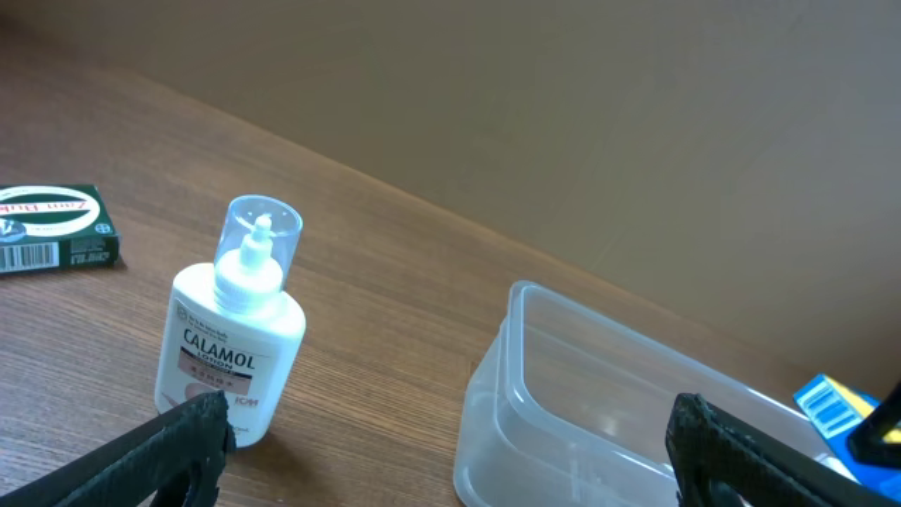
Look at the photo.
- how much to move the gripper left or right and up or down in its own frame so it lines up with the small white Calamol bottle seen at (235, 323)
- The alignment correction needed for the small white Calamol bottle seen at (235, 323) in the gripper frame is 92 mm to the left and 40 mm down.
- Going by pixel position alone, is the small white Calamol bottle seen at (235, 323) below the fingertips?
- No.
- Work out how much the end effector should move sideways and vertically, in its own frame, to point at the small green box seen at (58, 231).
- The sideways and vertical offset from the gripper's axis to the small green box seen at (58, 231) is 241 mm to the left and 37 mm down.
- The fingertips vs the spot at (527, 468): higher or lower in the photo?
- The fingertips are higher in the photo.
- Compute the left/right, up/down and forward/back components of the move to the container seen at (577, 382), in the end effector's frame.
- In the end effector's own frame, reaching the container seen at (577, 382) takes a move of 101 mm to the right, 181 mm down and 213 mm forward.
